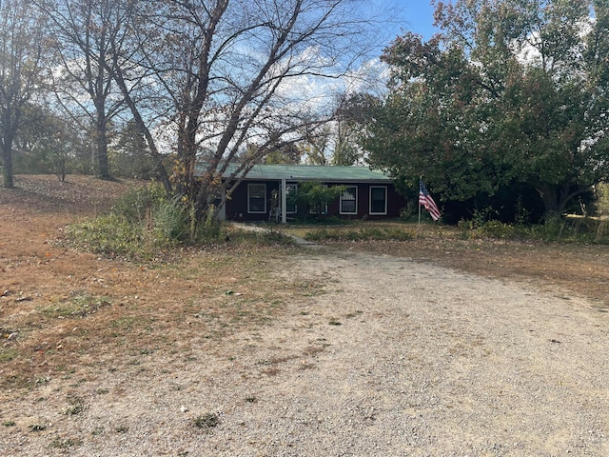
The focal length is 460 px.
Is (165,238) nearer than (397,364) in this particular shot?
No

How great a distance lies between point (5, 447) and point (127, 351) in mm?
1507

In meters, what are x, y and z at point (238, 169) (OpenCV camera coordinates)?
(-1.88, -1.66, 13.05)

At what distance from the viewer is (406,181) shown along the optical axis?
1920 centimetres

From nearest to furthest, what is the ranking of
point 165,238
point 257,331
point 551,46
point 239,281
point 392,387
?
point 392,387, point 257,331, point 239,281, point 165,238, point 551,46

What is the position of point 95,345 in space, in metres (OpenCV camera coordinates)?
(-1.90, 1.06, 4.18)

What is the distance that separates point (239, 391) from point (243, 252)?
732 centimetres

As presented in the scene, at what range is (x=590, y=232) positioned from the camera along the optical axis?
15133 mm

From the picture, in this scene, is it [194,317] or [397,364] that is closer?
[397,364]

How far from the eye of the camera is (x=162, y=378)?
11.6ft

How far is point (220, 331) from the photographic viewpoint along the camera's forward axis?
4691 mm

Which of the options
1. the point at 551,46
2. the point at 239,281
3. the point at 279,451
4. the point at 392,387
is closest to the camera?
the point at 279,451

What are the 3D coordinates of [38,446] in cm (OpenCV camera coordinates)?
(-149, 122, 257)

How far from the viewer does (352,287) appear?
7.13 m

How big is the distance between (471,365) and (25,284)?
18.8ft

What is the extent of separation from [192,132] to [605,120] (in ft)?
43.7

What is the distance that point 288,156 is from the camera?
13023 mm

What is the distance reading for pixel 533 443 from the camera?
2.70 m

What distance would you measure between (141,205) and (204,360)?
1059cm

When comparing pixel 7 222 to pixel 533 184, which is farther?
pixel 533 184

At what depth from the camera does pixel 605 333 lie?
16.0ft

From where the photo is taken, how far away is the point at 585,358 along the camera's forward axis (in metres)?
4.11

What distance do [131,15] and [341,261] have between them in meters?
8.63
